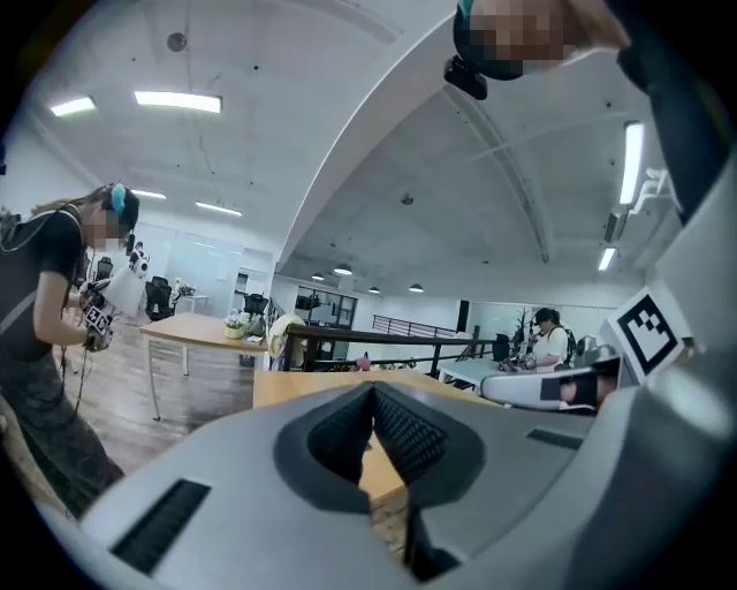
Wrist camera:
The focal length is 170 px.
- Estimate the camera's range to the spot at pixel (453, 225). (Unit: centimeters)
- 373.5cm.
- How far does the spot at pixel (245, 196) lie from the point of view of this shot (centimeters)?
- 374.2cm.
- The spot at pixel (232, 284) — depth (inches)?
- 162.9in.
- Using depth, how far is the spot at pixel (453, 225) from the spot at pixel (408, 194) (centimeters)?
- 201.8cm.
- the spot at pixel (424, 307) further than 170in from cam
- Yes.
